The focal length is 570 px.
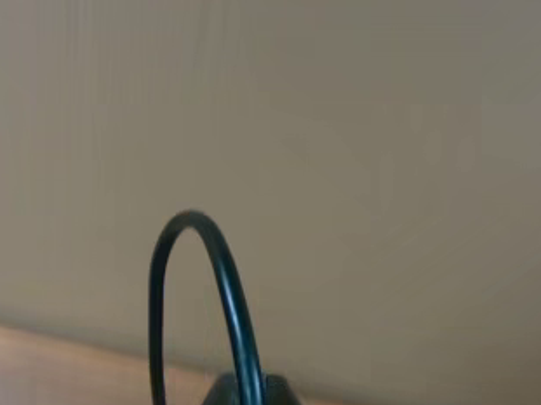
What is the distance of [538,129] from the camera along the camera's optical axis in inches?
17.62

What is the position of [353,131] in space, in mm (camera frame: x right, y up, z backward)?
(68, 58, -464)

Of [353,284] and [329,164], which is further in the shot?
[353,284]

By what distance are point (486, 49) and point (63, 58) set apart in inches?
12.96

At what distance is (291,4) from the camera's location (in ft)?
1.36

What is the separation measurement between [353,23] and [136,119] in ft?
0.64

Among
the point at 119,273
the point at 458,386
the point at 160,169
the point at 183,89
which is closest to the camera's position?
the point at 183,89

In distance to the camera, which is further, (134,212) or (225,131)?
(134,212)

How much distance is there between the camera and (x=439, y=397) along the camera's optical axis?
0.62 meters

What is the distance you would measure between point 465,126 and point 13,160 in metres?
0.40

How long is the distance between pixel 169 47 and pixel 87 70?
7.3 centimetres

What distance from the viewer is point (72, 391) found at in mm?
572

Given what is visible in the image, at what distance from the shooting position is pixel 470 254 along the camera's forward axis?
0.52 meters

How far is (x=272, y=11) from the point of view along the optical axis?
41.7cm

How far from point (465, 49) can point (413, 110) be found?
0.195 ft

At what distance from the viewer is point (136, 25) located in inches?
16.97

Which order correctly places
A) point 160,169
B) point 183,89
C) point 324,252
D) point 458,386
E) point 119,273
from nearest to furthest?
1. point 183,89
2. point 160,169
3. point 324,252
4. point 119,273
5. point 458,386

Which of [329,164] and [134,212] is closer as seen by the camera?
[329,164]

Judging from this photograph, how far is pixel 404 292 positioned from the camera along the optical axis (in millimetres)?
552

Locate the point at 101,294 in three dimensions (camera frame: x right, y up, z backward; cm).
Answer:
(-17.9, -9.8, -59.4)

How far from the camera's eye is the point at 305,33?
425 mm

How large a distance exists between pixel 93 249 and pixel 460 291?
1.183ft

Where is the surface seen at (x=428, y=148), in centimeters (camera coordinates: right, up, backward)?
(12.9, 4.4, -46.7)
